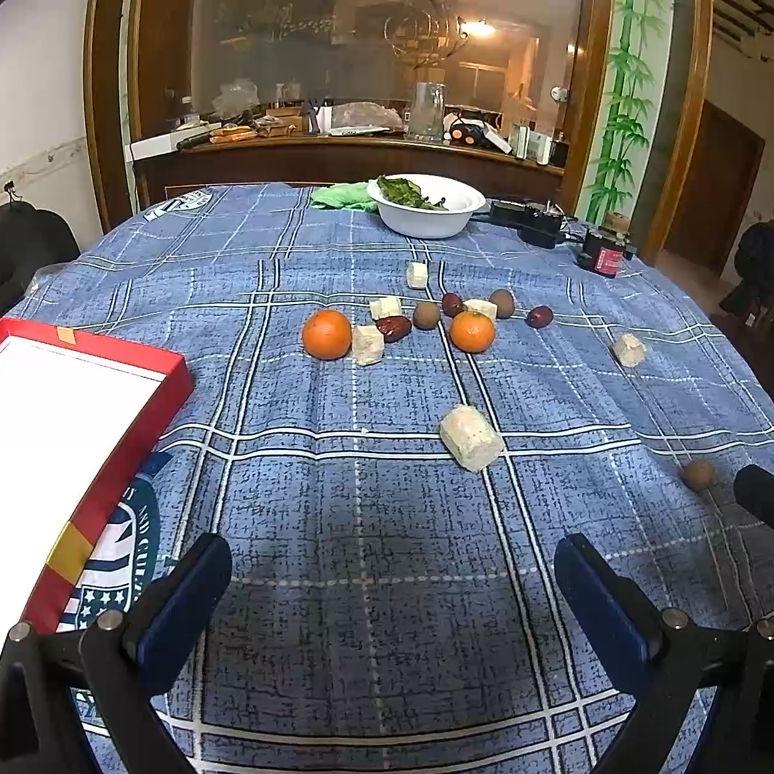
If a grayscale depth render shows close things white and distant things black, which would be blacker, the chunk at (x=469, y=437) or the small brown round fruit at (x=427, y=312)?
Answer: the small brown round fruit
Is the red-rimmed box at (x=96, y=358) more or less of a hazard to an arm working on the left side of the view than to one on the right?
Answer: more
